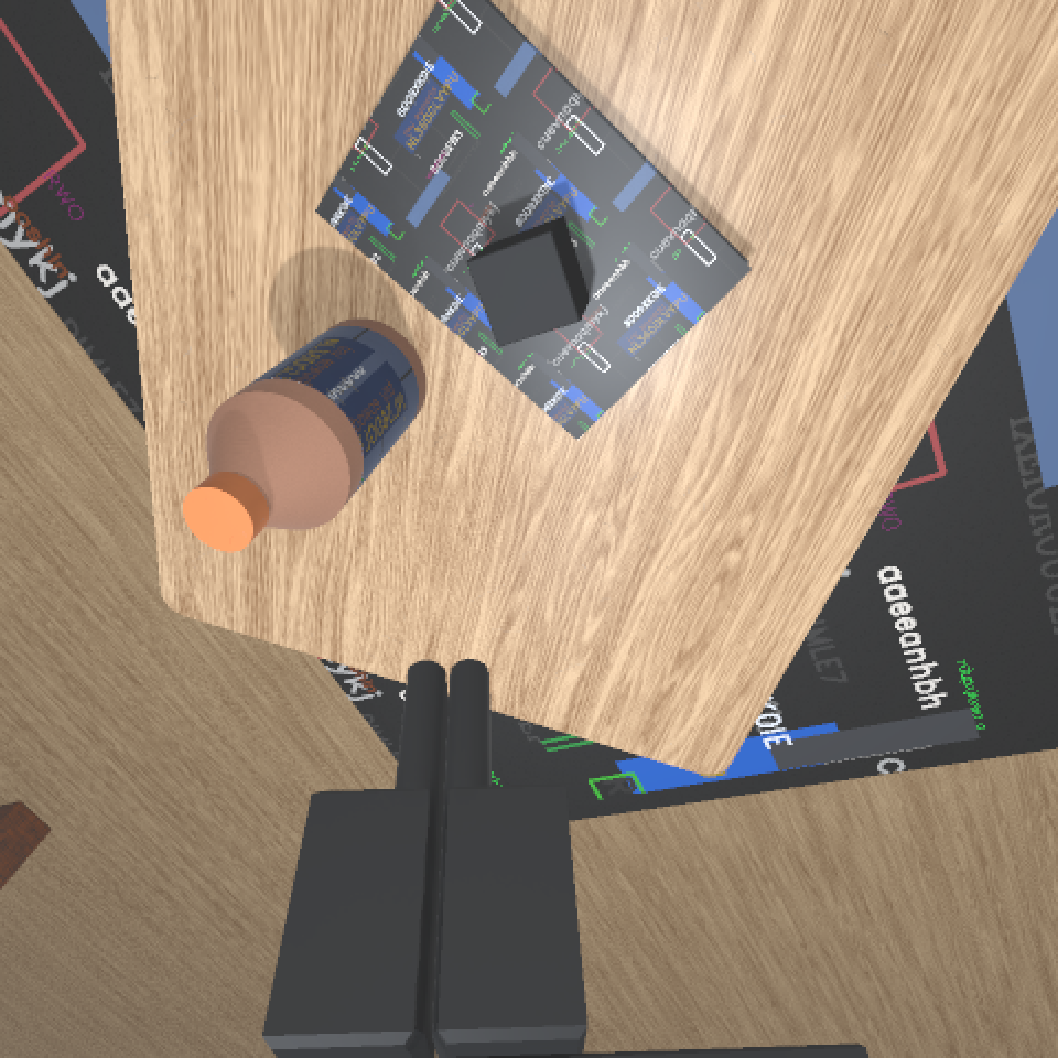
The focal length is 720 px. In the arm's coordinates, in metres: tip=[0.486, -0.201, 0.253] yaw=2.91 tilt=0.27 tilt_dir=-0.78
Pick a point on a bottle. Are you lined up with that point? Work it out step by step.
Bottle: pixel (305, 435)
Spot straight below the gripper: (602, 299)
Error right in the picture: about -0.114 m
Error up in the picture: about -0.034 m
Picture right, in the arm's axes = (cos(yaw), sin(yaw)) = (cos(2.91), sin(2.91)) = (-0.973, 0.230)
Picture up, in the arm's axes = (-sin(yaw), cos(yaw)) = (-0.230, -0.973)
Move = error right * picture right + error up * picture up = -0.114 * (-0.973, 0.230) + (-0.034) * (-0.230, -0.973) = (0.119, 0.007) m
New position = tip + move = (0.486, -0.201) + (0.119, 0.007) = (0.605, -0.194) m
Length of the move = sqrt(0.119^2 + 0.007^2) = 0.119 m
Lined up (within 0.02 m)? 0.119 >= 0.02, so no
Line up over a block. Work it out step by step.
Block: pixel (530, 283)
Spot straight below the gripper: (602, 299)
Error right in the picture: about -0.028 m
Error up in the picture: about 0.016 m
Picture right, in the arm's axes = (cos(yaw), sin(yaw)) = (cos(2.91), sin(2.91)) = (-0.973, 0.230)
Picture up, in the arm's axes = (-sin(yaw), cos(yaw)) = (-0.230, -0.973)
Move = error right * picture right + error up * picture up = -0.028 * (-0.973, 0.230) + 0.016 * (-0.230, -0.973) = (0.024, -0.022) m
New position = tip + move = (0.486, -0.201) + (0.024, -0.022) = (0.510, -0.223) m
Length of the move = sqrt(0.024^2 + (-0.022)^2) = 0.033 m
Lined up before moving (within 0.02 m)? 0.033 >= 0.02, so no
